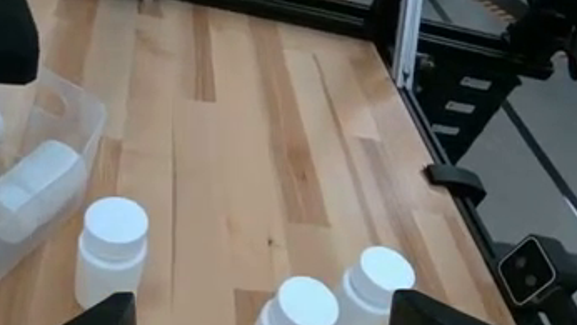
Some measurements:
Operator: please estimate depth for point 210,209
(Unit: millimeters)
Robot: around 425 mm
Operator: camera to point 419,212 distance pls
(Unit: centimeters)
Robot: around 51.2 cm
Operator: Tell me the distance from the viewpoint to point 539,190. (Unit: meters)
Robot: around 2.431 m
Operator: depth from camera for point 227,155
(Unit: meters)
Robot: around 0.486 m
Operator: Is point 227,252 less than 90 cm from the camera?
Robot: yes
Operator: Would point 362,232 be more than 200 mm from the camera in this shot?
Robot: yes
